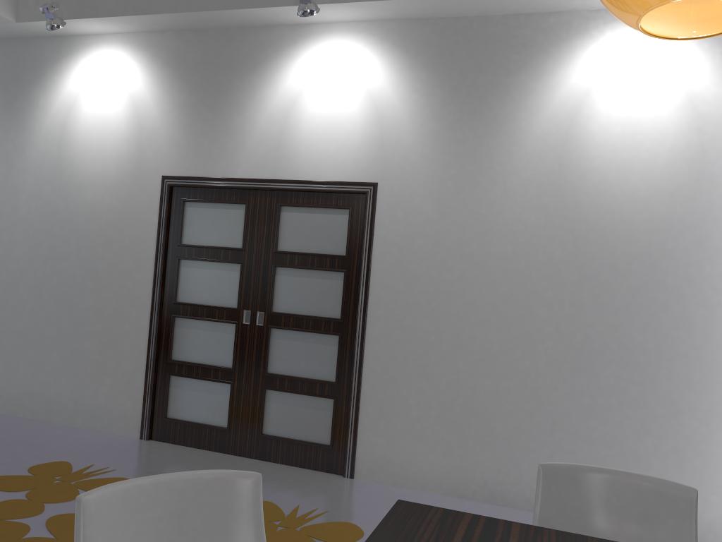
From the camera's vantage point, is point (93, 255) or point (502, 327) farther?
point (93, 255)

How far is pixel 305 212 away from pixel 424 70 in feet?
4.24

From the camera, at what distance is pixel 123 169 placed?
5007 mm

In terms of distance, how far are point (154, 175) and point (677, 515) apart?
421cm

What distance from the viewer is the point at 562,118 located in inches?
157

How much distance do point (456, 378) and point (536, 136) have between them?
5.44ft

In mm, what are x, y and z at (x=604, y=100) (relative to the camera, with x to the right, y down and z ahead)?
(1527, -1067, 3920)

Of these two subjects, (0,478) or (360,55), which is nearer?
(0,478)

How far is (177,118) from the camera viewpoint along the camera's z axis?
16.0ft

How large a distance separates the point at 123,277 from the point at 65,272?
56 centimetres

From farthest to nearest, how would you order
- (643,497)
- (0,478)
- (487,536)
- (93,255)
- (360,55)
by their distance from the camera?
(93,255)
(360,55)
(0,478)
(643,497)
(487,536)

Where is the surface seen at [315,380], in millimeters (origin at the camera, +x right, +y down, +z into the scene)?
(-324, 782, 4459)

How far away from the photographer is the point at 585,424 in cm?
389

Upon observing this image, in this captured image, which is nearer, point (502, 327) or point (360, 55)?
point (502, 327)

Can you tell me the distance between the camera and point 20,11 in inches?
197

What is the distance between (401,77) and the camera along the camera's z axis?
4.33 metres

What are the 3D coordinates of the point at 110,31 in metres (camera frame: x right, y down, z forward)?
(-2.02, -1.93, 5.03)

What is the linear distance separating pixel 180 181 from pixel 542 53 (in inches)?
110

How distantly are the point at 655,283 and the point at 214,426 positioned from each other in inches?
127

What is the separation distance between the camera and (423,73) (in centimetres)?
428

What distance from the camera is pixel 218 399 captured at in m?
4.72

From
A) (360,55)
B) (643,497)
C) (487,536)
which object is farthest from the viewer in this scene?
(360,55)

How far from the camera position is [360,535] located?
11.1ft
